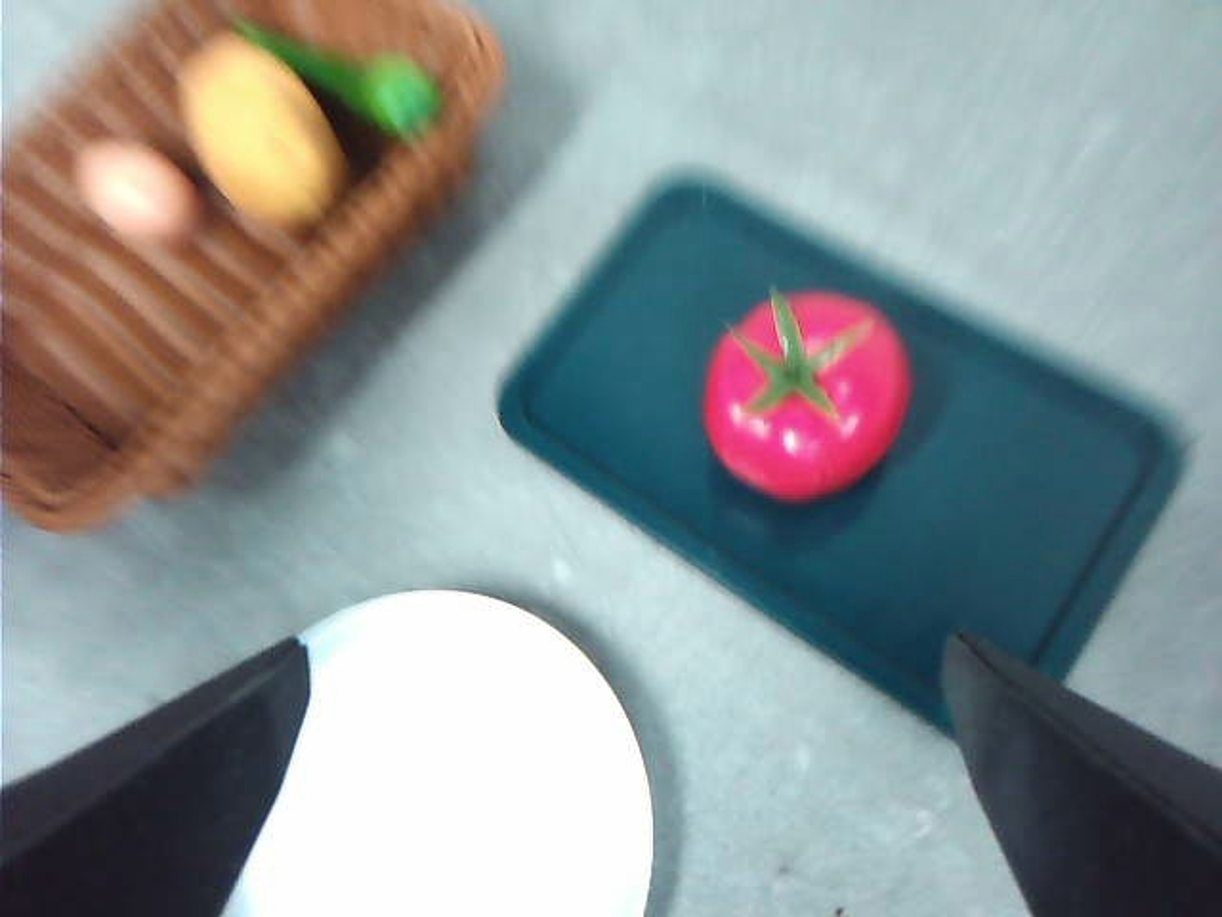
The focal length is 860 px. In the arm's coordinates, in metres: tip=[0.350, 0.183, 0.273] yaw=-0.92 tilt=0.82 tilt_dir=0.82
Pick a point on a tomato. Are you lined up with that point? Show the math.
Tomato: pixel (808, 390)
Where the gripper would land if it went straight down: (728, 788)
Offset right in the image ≈ 0.040 m
Offset up in the image ≈ 0.130 m
Image right, in the arm's axes = (cos(yaw), sin(yaw)) = (cos(-0.92), sin(-0.92)) = (0.606, -0.796)
Image up, in the arm's axes = (-sin(yaw), cos(yaw)) = (0.796, 0.606)
Move = offset right × image right + offset up × image up = 0.040 × (0.606, -0.796) + 0.130 × (0.796, 0.606) = (0.128, 0.047) m
Goal = tip + move = (0.350, 0.183) + (0.128, 0.047) = (0.478, 0.230) m
Distance to move = √(0.128² + 0.047²) = 0.136 m
Lined up (within 0.02 m)? 0.136 ≥ 0.02, so no
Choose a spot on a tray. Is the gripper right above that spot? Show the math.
Tray: pixel (1007, 511)
Where the gripper would land if it went straight down: (728, 788)
Offset right in the image ≈ 0.120 m
Offset up in the image ≈ 0.106 m
Image right, in the arm's axes = (cos(yaw), sin(yaw)) = (cos(-0.92), sin(-0.92)) = (0.606, -0.796)
Image up, in the arm's axes = (-sin(yaw), cos(yaw)) = (0.796, 0.606)
Move = offset right × image right + offset up × image up = 0.120 × (0.606, -0.796) + 0.106 × (0.796, 0.606) = (0.157, -0.031) m
Goal = tip + move = (0.350, 0.183) + (0.157, -0.031) = (0.507, 0.152) m
Distance to move = √(0.157² + (-0.031)²) = 0.160 m
Lined up (within 0.02 m)? 0.160 ≥ 0.02, so no
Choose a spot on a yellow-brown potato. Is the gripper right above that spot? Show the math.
Yellow-brown potato: pixel (260, 134)
Where the gripper would land if it went straight down: (728, 788)
Offset right in the image ≈ -0.194 m
Offset up in the image ≈ 0.271 m
Image right, in the arm's axes = (cos(yaw), sin(yaw)) = (cos(-0.92), sin(-0.92)) = (0.606, -0.796)
Image up, in the arm's axes = (-sin(yaw), cos(yaw)) = (0.796, 0.606)
Move = offset right × image right + offset up × image up = -0.194 × (0.606, -0.796) + 0.271 × (0.796, 0.606) = (0.098, 0.319) m
Goal = tip + move = (0.350, 0.183) + (0.098, 0.319) = (0.448, 0.502) m
Distance to move = √(0.098² + 0.319²) = 0.334 m
Lined up (within 0.02 m)? 0.334 ≥ 0.02, so no
